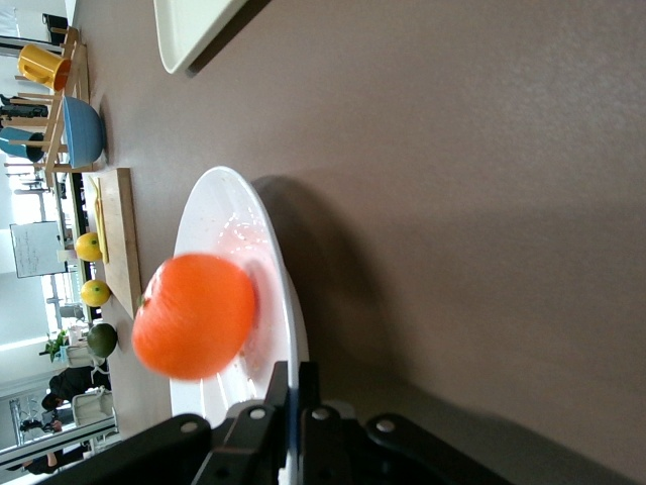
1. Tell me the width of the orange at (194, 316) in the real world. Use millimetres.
About 55 mm, judging by the image.
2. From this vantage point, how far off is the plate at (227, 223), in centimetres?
Its depth is about 23.7 cm.
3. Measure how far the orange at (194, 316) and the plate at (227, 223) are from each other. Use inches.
I'd say 2.5 in.
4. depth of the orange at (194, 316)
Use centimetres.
19.8 cm, roughly.
